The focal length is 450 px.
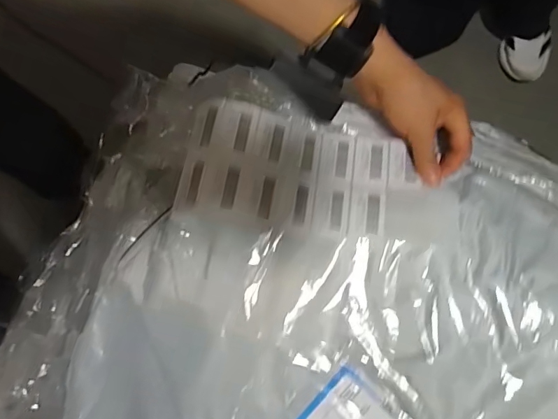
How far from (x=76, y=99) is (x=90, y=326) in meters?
0.446

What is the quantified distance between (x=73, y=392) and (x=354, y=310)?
0.304 meters

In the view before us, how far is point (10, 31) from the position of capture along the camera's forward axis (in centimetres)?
72.6

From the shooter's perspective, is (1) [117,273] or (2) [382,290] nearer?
(2) [382,290]

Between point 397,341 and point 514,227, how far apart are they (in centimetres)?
13.9

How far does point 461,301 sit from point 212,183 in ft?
0.755

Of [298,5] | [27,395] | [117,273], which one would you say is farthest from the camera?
[27,395]

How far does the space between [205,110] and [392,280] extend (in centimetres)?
22.1

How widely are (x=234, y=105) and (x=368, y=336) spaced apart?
0.761ft

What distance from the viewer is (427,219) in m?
0.376

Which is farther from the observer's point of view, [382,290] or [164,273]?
[164,273]

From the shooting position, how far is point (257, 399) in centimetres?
40.6

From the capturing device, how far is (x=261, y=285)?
406mm

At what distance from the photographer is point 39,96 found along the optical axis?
751 mm

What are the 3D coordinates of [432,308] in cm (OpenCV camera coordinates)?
(13.0, 8.3, 37.4)

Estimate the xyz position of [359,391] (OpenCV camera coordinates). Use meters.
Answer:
(0.070, 0.155, 0.389)

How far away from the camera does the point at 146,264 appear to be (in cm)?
45.3

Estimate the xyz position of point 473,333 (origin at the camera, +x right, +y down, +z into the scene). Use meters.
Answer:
(0.162, 0.102, 0.365)

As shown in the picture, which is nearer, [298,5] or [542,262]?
[298,5]

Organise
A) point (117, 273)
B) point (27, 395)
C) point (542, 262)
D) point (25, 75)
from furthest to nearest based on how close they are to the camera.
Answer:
point (25, 75) > point (27, 395) > point (117, 273) > point (542, 262)

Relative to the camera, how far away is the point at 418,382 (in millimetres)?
376

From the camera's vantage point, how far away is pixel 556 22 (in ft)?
3.968

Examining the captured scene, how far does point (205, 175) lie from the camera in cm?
38.2
